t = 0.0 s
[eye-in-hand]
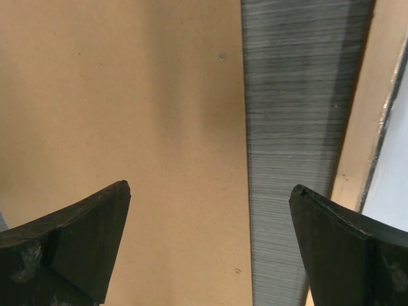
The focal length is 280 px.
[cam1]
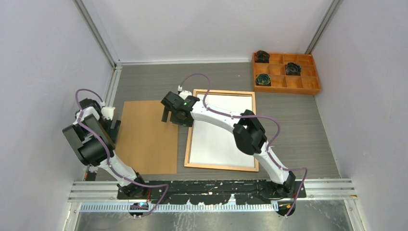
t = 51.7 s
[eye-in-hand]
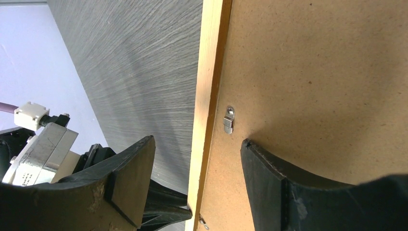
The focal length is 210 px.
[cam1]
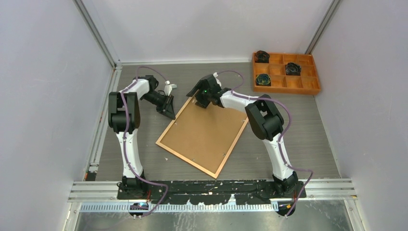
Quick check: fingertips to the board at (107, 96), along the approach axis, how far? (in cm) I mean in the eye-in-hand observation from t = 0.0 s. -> 8.9 cm in the pointing direction.
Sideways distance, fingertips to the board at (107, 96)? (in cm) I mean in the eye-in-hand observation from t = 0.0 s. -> Roughly 7.9 cm left.
